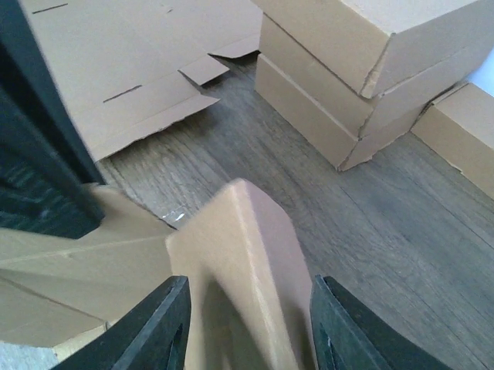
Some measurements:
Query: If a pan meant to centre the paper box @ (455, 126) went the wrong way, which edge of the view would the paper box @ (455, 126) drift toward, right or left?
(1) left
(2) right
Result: 2
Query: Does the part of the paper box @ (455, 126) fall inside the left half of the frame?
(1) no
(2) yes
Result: 1
